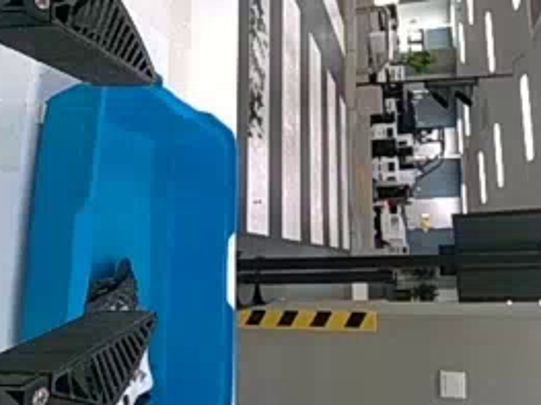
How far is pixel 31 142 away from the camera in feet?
1.17

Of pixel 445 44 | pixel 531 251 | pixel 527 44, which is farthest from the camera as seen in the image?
pixel 445 44

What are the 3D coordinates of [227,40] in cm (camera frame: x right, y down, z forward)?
(-6.7, -25.8, 71.2)

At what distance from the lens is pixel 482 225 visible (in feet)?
5.31

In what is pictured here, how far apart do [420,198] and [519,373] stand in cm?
660.2

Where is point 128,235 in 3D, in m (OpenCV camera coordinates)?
(-0.139, 0.032, 0.460)

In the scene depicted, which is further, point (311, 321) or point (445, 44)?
point (445, 44)

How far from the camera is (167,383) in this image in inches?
19.40

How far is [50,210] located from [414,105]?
8734mm

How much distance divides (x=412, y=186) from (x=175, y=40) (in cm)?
843.1

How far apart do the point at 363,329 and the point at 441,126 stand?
265.85 inches

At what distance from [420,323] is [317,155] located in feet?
8.91

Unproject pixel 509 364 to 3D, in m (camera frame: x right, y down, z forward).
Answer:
(1.171, 0.799, 2.091)

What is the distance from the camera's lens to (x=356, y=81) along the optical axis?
7.22 meters

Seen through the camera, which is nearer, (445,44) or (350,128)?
(350,128)

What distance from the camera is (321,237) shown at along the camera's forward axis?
480.7cm

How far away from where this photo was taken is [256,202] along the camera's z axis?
9.727 ft

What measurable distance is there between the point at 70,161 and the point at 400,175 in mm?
8673

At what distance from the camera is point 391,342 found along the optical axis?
2289 mm

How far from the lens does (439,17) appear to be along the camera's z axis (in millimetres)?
8147

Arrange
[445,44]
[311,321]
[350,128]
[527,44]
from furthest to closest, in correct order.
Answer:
[445,44] → [350,128] → [527,44] → [311,321]

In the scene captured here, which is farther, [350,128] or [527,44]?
[350,128]

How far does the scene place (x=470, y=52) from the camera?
7.60 metres
